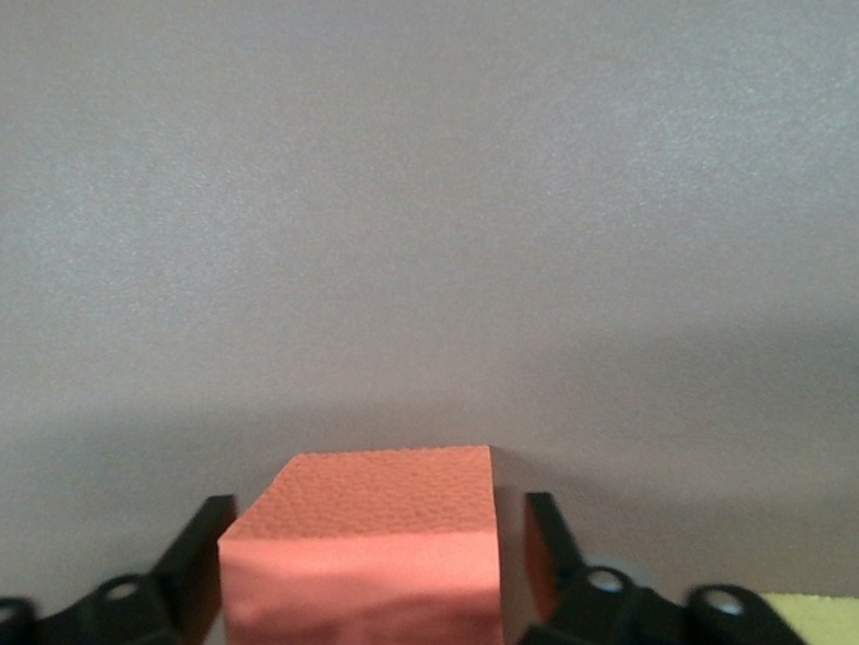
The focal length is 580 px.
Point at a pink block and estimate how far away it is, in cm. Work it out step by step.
Pixel: (365, 551)
Edge pixels: (221, 563), (497, 550)
Size in pixels = sqrt((497 - 221)**2 + (563 - 550)**2) = 276 px
Actual size ~ 5.8 cm
Distance from the camera = focal length * actual size / size in pixels = 580 * 5.8 / 276 = 12.2 cm
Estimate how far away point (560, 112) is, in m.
0.174
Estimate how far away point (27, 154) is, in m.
0.191
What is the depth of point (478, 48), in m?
0.176
